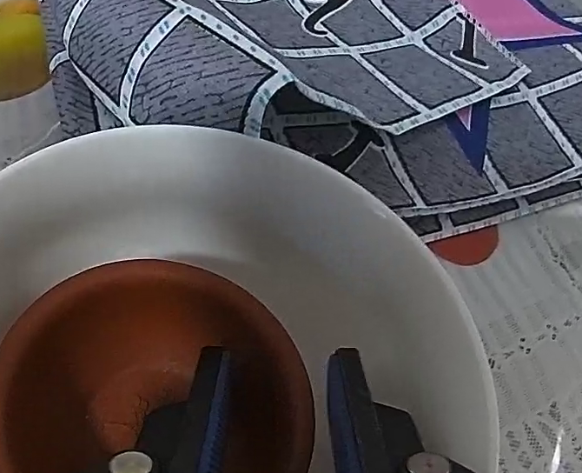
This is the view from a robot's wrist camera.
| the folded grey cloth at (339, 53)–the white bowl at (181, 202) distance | 10 centimeters |
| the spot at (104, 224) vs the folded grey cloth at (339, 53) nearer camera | the spot at (104, 224) |
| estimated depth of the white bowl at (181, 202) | 12 centimeters |
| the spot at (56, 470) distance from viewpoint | 10 centimeters |
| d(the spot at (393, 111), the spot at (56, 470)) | 14 centimeters |
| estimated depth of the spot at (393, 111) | 17 centimeters |
